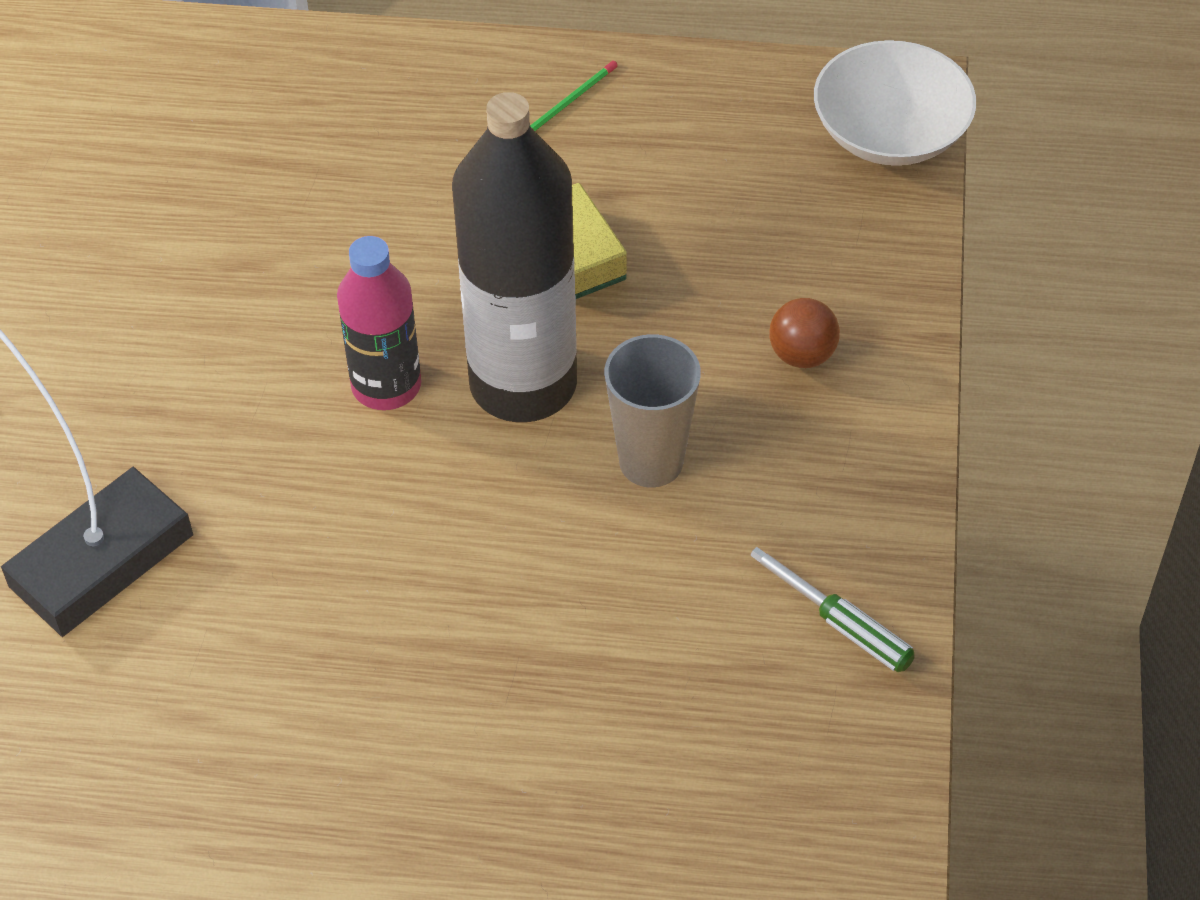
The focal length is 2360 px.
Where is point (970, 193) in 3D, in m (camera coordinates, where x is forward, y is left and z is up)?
(3.289, -0.516, 0.357)

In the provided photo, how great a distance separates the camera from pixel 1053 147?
333.9cm

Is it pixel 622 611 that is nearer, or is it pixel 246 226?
pixel 622 611

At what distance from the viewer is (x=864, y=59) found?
2.08 m

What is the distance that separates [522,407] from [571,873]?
1.306ft

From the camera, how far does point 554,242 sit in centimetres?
173.2

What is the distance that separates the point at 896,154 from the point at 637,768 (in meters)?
0.61

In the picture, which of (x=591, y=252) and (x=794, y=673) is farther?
(x=591, y=252)

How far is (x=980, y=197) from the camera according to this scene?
328.4cm

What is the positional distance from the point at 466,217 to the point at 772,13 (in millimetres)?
1888

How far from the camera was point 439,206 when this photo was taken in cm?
202.6

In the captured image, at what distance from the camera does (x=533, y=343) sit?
1.81 metres

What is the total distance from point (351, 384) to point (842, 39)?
5.766ft

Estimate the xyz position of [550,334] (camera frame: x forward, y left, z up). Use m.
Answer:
(1.811, 0.038, 0.089)

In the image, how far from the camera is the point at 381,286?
5.888ft

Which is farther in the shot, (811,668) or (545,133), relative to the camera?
(545,133)

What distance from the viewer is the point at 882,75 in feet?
6.86

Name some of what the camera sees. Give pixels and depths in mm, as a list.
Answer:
- ball (804, 333): 1875 mm
- pencil (574, 95): 2094 mm
